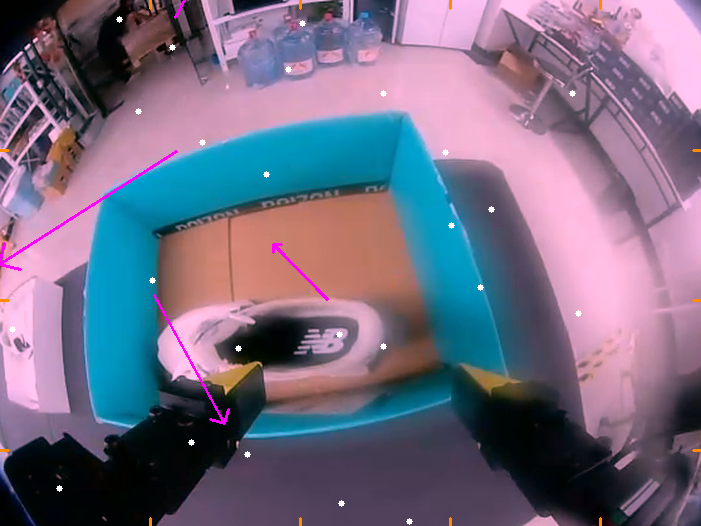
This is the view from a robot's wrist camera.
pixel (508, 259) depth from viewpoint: 37cm
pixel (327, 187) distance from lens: 37cm
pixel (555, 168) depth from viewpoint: 145cm
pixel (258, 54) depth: 140cm
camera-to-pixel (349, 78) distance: 169cm
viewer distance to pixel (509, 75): 174cm
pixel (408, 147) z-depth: 28cm
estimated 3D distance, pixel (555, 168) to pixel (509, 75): 115cm
